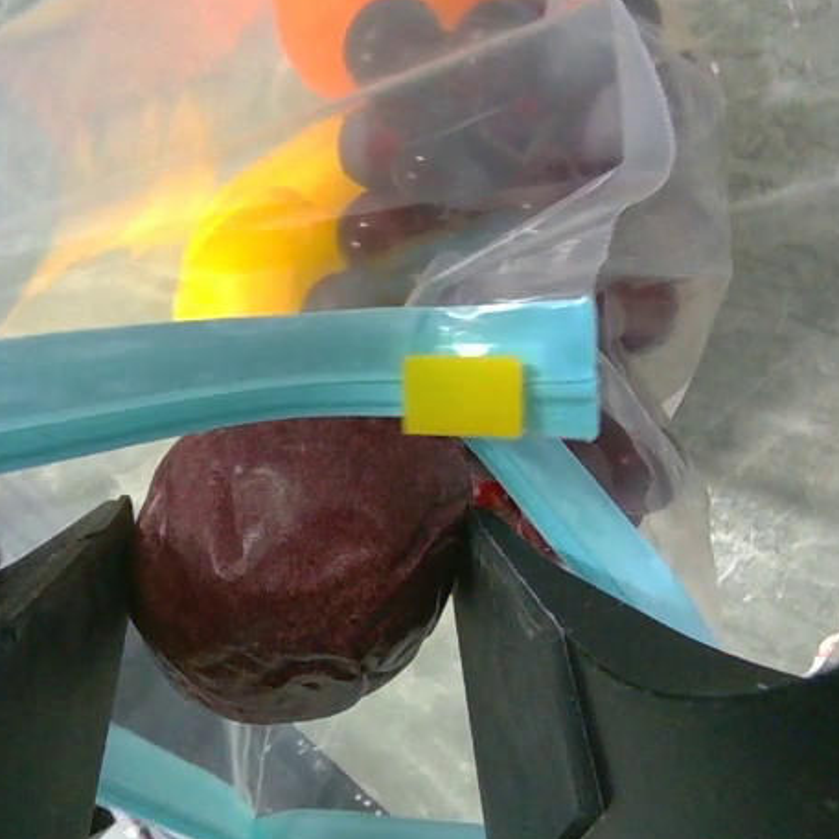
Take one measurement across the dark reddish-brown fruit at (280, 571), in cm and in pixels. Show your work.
Real span ≈ 5.1 cm
Edges: (131, 571), (455, 571)
Span in pixels = 455 - 131 = 324 px
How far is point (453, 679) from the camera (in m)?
0.326
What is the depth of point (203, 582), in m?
0.117
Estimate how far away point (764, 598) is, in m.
0.242
